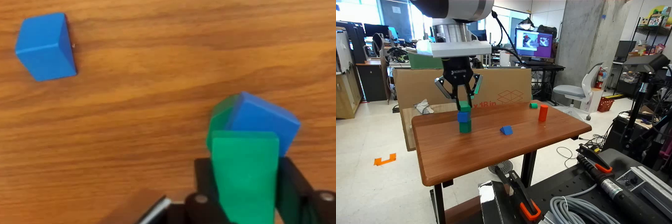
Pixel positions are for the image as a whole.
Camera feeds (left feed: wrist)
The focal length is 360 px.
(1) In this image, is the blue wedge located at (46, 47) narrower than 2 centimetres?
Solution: no
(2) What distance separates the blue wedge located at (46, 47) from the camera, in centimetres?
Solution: approximately 22.1 centimetres
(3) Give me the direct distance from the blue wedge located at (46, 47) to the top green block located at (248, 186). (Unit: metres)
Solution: approximately 0.150 metres
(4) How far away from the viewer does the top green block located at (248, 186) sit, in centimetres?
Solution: approximately 15.9 centimetres
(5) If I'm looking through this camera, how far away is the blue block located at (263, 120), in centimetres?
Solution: approximately 17.5 centimetres
